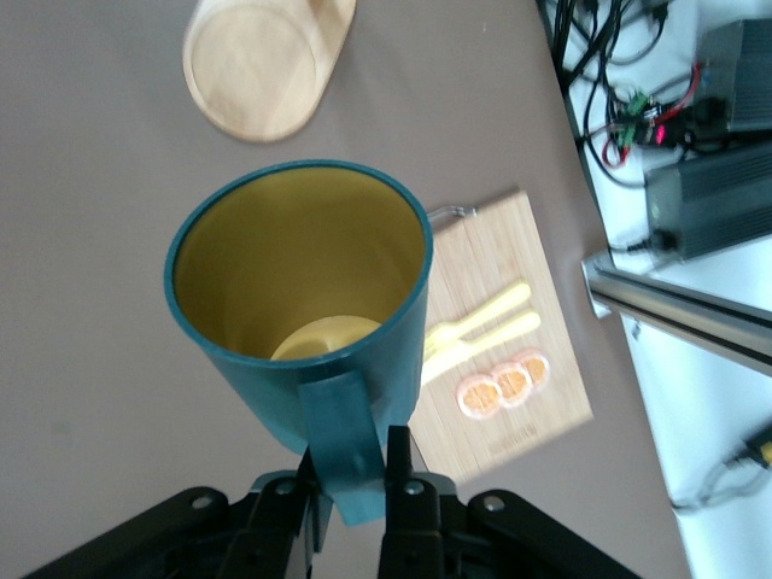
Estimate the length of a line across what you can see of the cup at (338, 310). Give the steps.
True size ~ 9.8 cm
Endpoints: (231, 183), (415, 402)
Apparent size = sqrt((415 - 231)**2 + (402 - 183)**2) = 286 px
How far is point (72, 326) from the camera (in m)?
0.50
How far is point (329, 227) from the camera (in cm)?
18.1
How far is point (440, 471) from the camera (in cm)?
62.9
